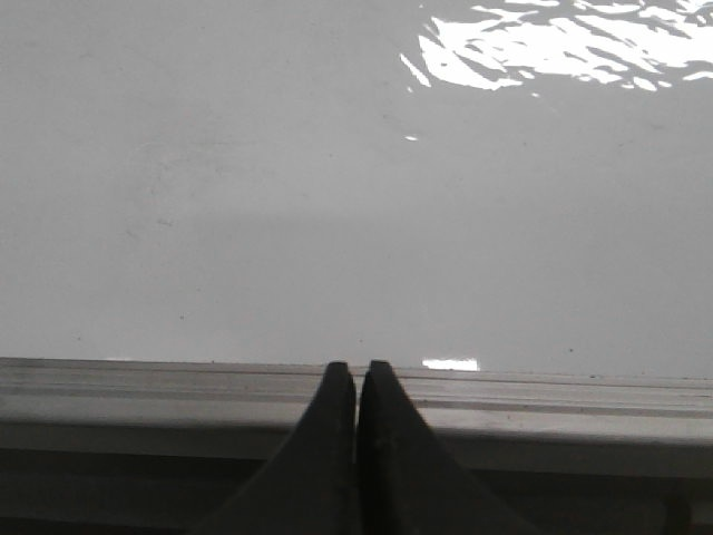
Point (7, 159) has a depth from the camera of 195 millimeters.
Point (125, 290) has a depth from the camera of 188 millimeters.
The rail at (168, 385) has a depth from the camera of 179 millimeters.
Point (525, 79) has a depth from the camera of 185 millimeters.
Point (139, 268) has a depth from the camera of 189 millimeters.
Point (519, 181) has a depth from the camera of 181 millimeters.
